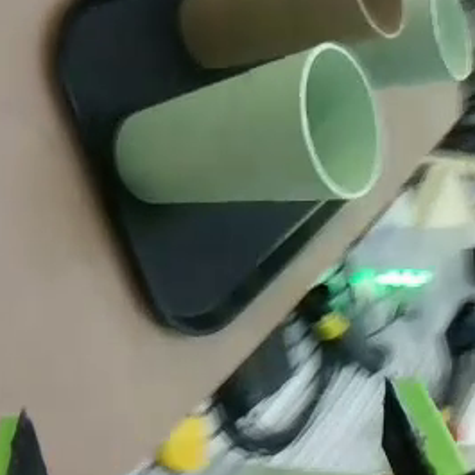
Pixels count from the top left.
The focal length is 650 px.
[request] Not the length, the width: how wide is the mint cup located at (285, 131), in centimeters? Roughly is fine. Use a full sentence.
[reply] The real-world width of the mint cup located at (285, 131) is close to 7 cm.
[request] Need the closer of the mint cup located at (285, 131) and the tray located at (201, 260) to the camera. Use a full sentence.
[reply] In this photo, of the mint cup located at (285, 131) and the tray located at (201, 260), the one closer to the camera is the mint cup.
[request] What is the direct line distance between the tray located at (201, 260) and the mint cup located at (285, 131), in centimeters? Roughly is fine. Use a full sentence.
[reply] The direct distance between the tray located at (201, 260) and the mint cup located at (285, 131) works out to 18 cm.
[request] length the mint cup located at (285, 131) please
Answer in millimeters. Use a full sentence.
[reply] Measured end to end, the mint cup located at (285, 131) is approximately 164 mm.
